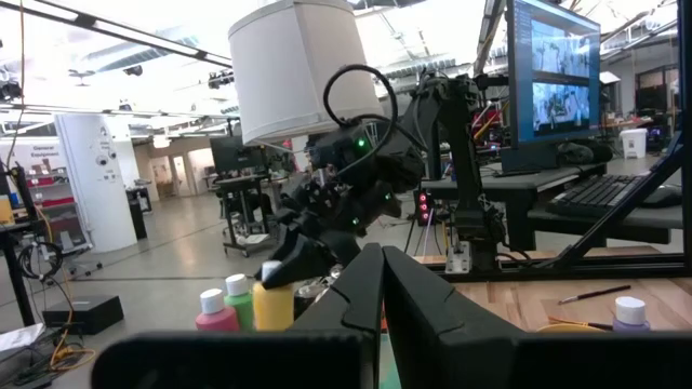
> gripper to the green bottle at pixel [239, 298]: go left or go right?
It's left for the green bottle at pixel [239, 298].
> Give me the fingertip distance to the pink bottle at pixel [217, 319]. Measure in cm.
36.8 centimetres away.
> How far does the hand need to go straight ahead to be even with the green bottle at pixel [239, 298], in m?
Something like 0.263 metres.
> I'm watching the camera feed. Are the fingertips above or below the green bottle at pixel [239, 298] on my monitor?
The fingertips appear above the green bottle at pixel [239, 298] in the picture.
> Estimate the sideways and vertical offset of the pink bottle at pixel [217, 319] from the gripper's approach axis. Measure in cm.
The in-plane displacement from the gripper axis to the pink bottle at pixel [217, 319] amounts to 16.7 centimetres to the left and 22.1 centimetres down.
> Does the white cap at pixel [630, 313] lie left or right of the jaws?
Right!
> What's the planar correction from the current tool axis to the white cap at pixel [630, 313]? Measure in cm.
To center the white cap at pixel [630, 313] on the tool axis, the gripper moves 24.7 centimetres to the right and 15.3 centimetres down.
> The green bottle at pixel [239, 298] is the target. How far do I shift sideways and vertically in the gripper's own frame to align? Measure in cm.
Shift 14.6 centimetres to the left and 20.7 centimetres down.
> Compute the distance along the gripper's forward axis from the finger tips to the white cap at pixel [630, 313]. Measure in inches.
About 6.5 inches along the axis.
